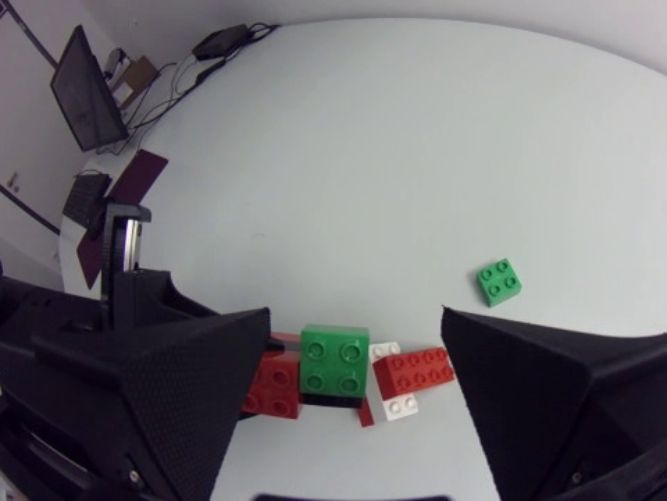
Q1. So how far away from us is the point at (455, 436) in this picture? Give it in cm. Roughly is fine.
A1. It's 22 centimeters away.

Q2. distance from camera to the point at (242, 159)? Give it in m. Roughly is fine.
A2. About 0.50 meters from the camera.

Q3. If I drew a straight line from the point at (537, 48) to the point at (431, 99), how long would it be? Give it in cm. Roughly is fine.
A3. Approximately 24 centimeters.

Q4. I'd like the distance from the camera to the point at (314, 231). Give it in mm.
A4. It's about 370 millimeters away.

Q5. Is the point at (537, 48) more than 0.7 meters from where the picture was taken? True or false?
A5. false

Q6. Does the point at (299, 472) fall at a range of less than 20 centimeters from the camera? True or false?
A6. false

